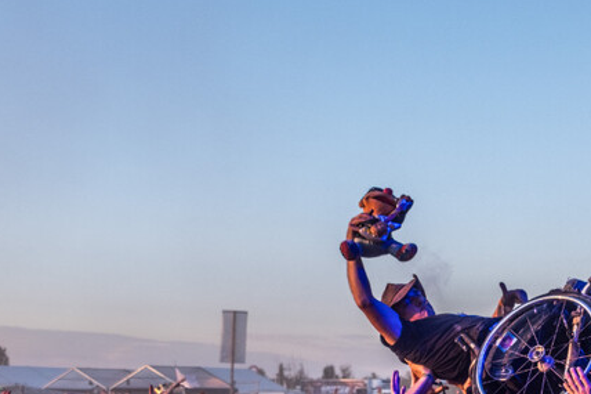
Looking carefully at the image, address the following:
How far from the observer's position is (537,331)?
6952mm

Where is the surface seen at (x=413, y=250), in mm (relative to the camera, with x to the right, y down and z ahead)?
(756, 346, 6846)

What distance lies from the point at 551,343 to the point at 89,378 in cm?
2853

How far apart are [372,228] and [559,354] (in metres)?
1.48

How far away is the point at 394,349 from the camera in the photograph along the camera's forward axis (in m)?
7.34

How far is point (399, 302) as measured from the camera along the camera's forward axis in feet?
25.1

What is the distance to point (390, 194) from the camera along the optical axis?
6.95 m

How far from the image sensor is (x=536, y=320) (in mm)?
6980

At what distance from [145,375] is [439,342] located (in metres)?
27.5

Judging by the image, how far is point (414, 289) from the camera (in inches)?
304

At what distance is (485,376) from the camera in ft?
22.4

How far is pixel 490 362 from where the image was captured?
6.91m

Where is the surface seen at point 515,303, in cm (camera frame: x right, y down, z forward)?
(156, 75, 750)

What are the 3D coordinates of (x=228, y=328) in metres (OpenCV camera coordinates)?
(-1.22, 2.42, 19.86)

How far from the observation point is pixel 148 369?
33.9 m
